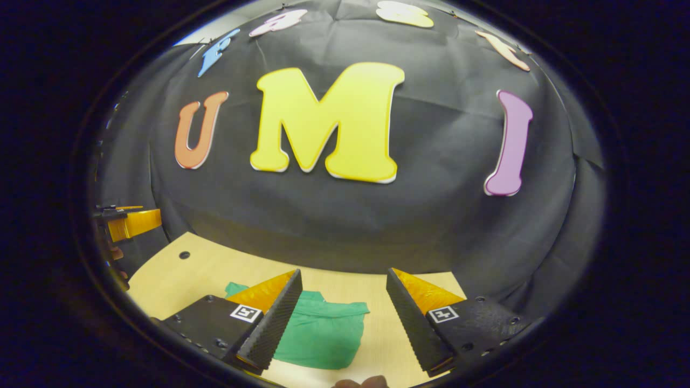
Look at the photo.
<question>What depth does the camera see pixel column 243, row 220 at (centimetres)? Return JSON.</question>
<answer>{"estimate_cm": 52.8}</answer>
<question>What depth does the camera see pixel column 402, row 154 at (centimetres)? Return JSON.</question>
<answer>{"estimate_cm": 38.2}</answer>
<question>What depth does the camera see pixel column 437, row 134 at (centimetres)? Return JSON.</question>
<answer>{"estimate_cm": 34.4}</answer>
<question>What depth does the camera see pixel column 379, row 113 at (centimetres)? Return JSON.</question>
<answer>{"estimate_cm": 34.0}</answer>
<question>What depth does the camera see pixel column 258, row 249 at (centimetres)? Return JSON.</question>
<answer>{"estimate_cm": 57.8}</answer>
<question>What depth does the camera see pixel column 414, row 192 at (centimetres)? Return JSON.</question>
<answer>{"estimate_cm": 42.6}</answer>
